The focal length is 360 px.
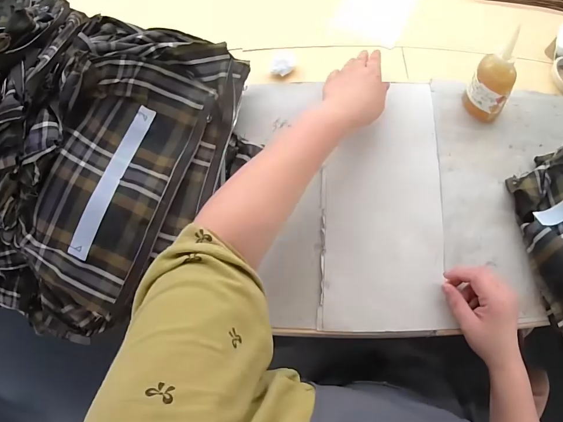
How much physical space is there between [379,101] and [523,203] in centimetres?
23.4

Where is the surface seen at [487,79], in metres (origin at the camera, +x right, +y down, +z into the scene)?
(0.280, -0.182, 0.413)

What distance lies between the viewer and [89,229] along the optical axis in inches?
14.76

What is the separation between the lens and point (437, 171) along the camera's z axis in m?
0.458

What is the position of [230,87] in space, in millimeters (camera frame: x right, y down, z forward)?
(-74, -176, 490)

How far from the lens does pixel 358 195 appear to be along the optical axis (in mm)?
464

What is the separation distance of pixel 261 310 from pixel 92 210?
23.5 centimetres

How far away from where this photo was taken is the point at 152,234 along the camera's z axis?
0.419m

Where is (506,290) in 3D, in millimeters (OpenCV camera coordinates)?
(258, 93, 350)

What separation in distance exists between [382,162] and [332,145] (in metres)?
0.119

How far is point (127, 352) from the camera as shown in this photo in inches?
8.39

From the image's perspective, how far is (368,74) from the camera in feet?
1.401

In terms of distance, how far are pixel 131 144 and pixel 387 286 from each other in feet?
1.189

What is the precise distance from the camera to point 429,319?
388 millimetres

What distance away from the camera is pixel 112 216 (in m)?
0.394

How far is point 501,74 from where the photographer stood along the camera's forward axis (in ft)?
1.302
